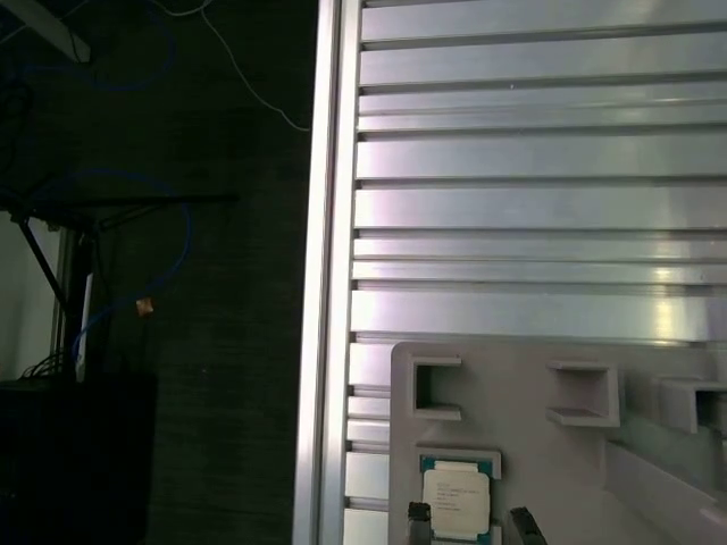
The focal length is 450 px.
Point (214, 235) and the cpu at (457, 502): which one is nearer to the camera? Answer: The cpu at (457, 502).
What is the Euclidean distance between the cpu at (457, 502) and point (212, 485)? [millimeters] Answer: 980 mm.
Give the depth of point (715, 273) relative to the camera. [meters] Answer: 0.318 m.
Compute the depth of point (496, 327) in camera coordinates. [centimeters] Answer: 32.4 cm.
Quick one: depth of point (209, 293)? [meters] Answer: 1.147 m.
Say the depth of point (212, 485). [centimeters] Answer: 110.4 cm.
